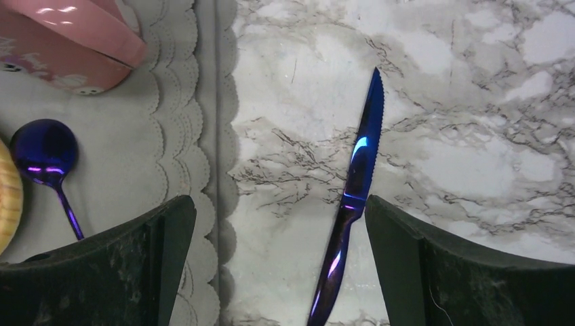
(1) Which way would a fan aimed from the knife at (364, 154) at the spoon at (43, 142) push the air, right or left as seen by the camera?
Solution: left
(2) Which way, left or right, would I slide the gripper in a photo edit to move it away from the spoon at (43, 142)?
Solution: right
